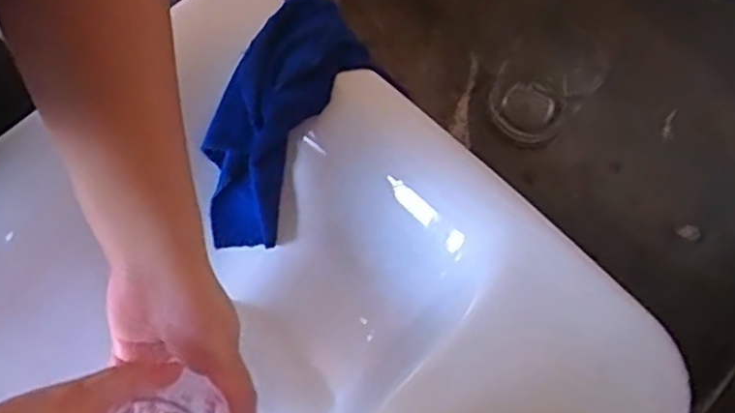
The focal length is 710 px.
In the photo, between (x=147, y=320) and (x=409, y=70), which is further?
(x=409, y=70)

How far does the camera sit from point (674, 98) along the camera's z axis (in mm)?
759

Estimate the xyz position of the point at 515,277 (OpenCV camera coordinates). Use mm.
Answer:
(98, 47, 495)

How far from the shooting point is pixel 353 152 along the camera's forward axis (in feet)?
1.749

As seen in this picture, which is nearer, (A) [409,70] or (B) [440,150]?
(B) [440,150]

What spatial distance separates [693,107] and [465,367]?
433 mm

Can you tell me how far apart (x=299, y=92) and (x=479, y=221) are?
0.156 meters

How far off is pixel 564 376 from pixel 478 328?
0.059 meters

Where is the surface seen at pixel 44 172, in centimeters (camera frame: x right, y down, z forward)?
(-22.5, -2.3, 47.5)

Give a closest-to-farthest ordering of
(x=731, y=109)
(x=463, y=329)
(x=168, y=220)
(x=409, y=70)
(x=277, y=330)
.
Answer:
(x=168, y=220) < (x=463, y=329) < (x=277, y=330) < (x=409, y=70) < (x=731, y=109)

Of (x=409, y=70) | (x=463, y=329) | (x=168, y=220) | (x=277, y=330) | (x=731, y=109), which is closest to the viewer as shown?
(x=168, y=220)

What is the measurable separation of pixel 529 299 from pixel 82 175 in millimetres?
297

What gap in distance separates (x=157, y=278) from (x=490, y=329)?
0.220 m

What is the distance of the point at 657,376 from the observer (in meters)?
0.460

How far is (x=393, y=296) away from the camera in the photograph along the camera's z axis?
0.530m

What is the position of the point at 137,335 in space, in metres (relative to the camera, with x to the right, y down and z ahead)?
(-0.150, 0.084, 0.457)

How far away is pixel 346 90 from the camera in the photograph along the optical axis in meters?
0.521

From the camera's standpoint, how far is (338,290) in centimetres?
54.2

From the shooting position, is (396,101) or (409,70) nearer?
(396,101)

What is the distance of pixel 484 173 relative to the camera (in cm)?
49.9

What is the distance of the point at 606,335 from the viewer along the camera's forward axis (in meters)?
0.470

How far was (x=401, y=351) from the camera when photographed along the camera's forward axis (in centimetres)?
51.6

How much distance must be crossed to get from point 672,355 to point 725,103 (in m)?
0.377
